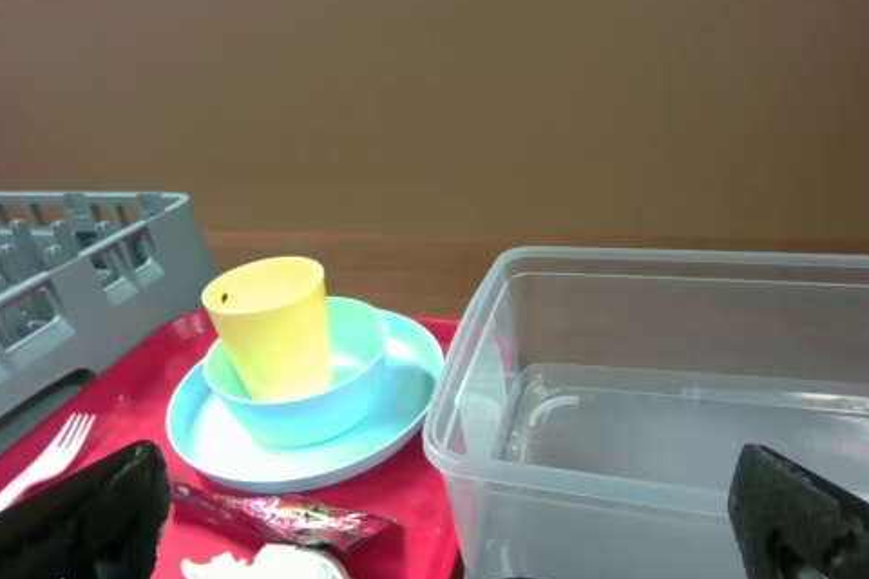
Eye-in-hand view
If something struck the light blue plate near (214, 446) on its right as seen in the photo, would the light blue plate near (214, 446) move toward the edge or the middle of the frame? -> The edge.
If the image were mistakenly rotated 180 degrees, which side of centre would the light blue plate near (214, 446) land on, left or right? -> Right.
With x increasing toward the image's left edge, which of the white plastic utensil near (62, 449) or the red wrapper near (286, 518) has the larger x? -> The white plastic utensil.
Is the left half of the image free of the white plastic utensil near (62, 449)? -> No.
